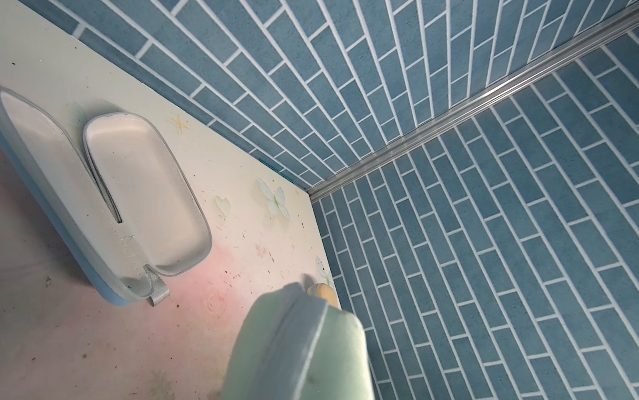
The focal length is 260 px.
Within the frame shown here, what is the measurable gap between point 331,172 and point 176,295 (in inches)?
22.99

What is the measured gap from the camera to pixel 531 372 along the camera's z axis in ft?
1.82

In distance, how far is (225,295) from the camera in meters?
0.33

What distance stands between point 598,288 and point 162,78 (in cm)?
85.4

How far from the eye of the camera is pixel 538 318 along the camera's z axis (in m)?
0.57

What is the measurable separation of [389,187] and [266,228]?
1.332 feet

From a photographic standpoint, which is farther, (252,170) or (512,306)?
(512,306)

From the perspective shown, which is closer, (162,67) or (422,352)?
(162,67)

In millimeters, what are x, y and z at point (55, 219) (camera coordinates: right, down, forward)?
(-187, 12, 167)

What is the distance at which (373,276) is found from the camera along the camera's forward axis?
728mm

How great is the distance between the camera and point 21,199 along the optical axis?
187mm

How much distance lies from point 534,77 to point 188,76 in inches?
28.96

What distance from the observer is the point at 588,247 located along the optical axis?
576mm

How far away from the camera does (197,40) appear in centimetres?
37.0

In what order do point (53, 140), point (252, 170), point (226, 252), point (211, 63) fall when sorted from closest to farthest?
point (53, 140) < point (226, 252) < point (211, 63) < point (252, 170)

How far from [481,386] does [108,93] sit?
32.91 inches

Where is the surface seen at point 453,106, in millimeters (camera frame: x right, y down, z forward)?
(323, -209, 714)

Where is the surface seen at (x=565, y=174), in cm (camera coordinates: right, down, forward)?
(51.0, -4.5, 62.1)

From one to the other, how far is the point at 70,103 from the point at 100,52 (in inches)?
4.68

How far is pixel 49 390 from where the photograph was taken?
0.15 meters

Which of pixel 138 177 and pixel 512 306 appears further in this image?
pixel 512 306

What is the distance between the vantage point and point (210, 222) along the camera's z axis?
0.37 m

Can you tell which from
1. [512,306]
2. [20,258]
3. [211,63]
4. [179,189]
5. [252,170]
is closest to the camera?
[20,258]
